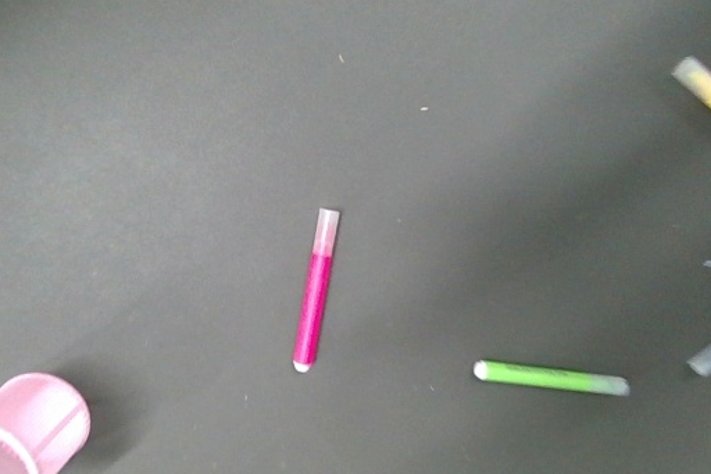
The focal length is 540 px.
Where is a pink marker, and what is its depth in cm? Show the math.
Position in the image: (325, 234)
Edge pixels: (301, 372), (330, 210)
Apparent span = sqrt((330 - 301)**2 + (372 - 210)**2) = 165 px
True span ~ 13.5 cm
Distance = focal length * true span / apparent span = 540 * 13.5 / 165 = 44.2 cm
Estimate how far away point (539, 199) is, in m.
0.432
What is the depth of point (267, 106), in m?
0.408
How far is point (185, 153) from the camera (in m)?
0.413
